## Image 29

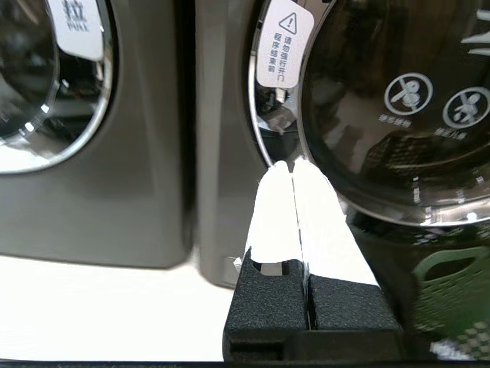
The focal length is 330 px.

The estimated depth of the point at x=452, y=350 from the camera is 60.6 cm.
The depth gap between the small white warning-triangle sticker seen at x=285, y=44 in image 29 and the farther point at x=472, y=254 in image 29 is 14.6 cm.
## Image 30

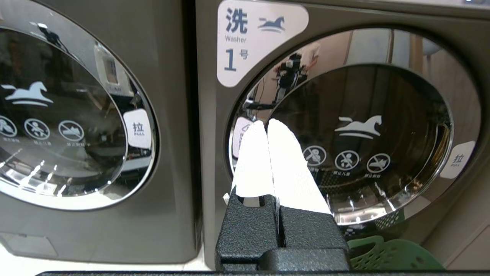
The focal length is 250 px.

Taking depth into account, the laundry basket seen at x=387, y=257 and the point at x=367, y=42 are 64.9 cm apart.
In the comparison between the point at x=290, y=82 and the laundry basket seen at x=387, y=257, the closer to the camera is the point at x=290, y=82.
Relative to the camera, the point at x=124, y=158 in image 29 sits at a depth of 55.1 cm.
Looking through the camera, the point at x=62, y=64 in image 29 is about 43.8 cm away.
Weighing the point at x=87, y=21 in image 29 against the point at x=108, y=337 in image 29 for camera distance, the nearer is the point at x=87, y=21 in image 29.
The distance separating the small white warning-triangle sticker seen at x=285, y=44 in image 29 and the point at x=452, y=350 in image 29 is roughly 63.7 cm.
